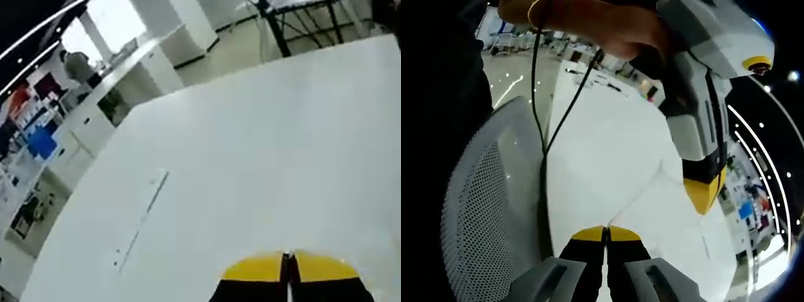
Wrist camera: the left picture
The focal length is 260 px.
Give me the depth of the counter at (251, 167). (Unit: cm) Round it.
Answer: 51 cm
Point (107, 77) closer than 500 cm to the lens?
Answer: Yes
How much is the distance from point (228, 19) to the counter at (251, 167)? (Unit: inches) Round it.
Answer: 192 in
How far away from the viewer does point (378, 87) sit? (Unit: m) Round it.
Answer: 0.44 m
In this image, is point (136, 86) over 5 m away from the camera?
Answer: No
